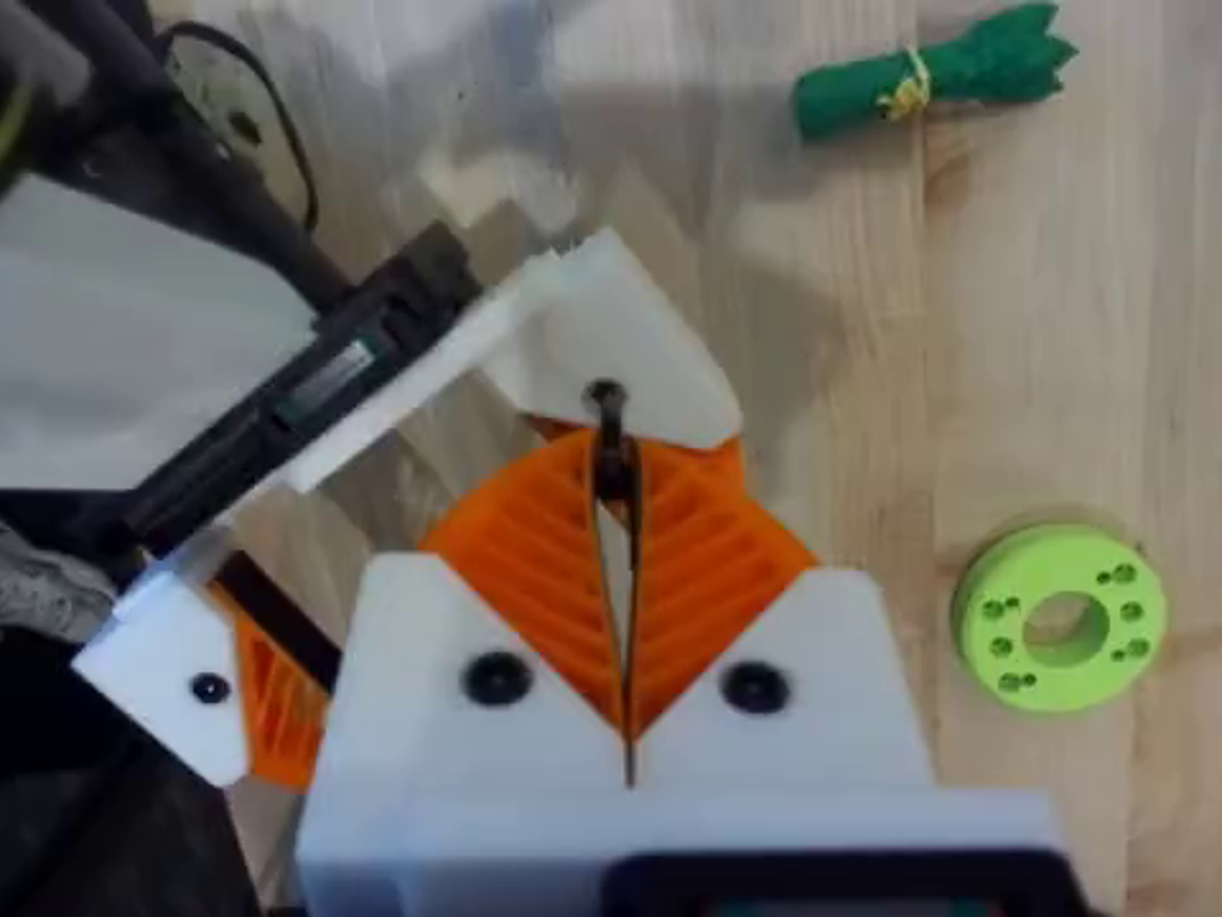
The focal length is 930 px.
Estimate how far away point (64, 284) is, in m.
0.142
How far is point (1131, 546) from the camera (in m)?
0.419
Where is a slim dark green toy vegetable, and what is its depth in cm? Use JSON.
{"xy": [935, 80], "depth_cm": 33.8}
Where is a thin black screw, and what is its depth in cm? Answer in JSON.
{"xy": [612, 459], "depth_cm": 18.3}
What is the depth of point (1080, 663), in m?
0.415
